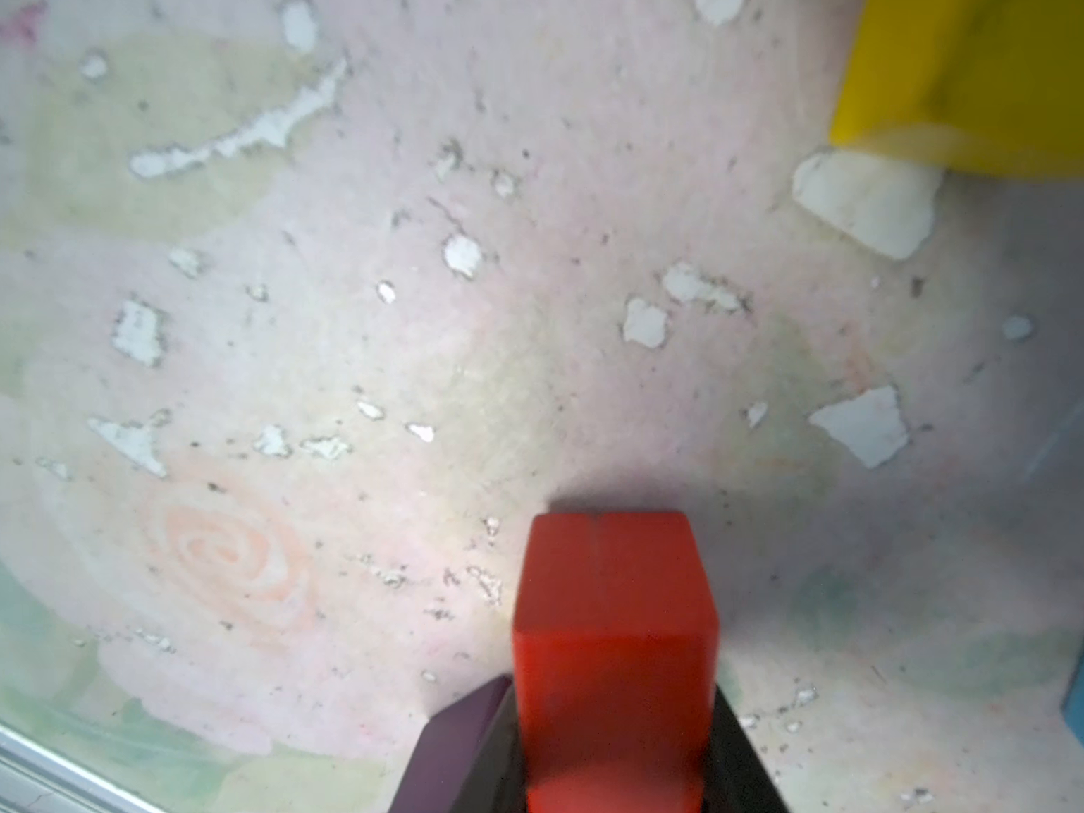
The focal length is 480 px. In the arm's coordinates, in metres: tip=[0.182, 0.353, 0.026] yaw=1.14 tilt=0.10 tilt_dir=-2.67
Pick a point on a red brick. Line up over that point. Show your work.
Red brick: pixel (610, 615)
Going straight down, the gripper lands at: (601, 696)
Offset right in the image ~ 0.002 m
Offset up in the image ~ 0.033 m
Image right, in the arm's axes = (cos(yaw), sin(yaw)) = (cos(1.14), sin(1.14)) = (0.418, 0.909)
Image up, in the arm's axes = (-sin(yaw), cos(yaw)) = (-0.909, 0.418)
Move = offset right * image right + offset up * image up = 0.002 * (0.418, 0.909) + 0.033 * (-0.909, 0.418) = (-0.029, 0.016) m
Goal = tip + move = (0.182, 0.353) + (-0.029, 0.016) = (0.153, 0.369) m
Length of the move = sqrt((-0.029)**2 + 0.016**2) = 0.033 m
Lined up before the move (within 0.02 m)? 0.033 >= 0.02, so no
